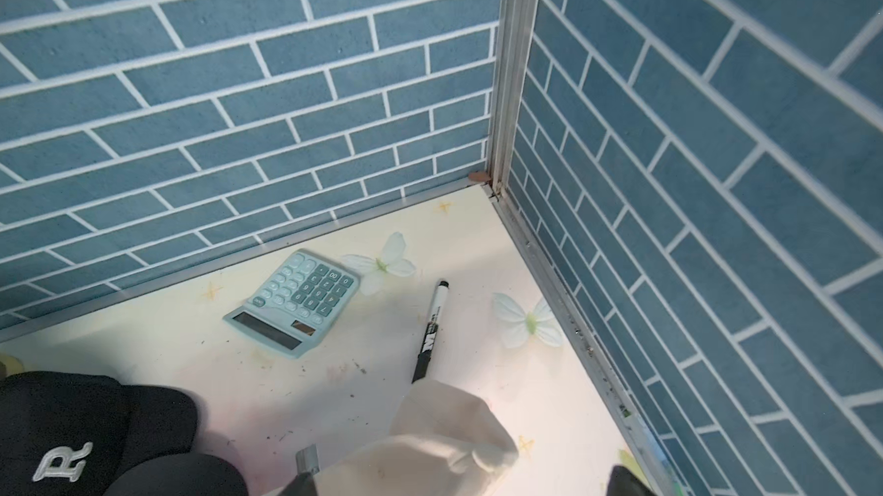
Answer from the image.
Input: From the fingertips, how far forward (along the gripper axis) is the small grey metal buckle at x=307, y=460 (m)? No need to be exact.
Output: around 0.22 metres
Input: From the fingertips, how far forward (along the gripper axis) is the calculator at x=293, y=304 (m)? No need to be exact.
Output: around 0.35 metres
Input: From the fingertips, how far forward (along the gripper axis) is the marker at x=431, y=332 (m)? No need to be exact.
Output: around 0.34 metres
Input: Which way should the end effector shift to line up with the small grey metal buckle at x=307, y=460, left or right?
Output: left
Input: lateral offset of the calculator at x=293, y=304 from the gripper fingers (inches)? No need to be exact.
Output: 9 inches left
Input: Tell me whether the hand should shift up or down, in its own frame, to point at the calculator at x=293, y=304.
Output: down
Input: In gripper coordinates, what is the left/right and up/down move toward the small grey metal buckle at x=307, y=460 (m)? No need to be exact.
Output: 0.18 metres left, 0.27 metres down
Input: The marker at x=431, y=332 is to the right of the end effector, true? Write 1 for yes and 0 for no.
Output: 0
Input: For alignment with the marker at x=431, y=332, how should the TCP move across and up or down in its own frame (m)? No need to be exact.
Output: 0.03 metres left, 0.17 metres down
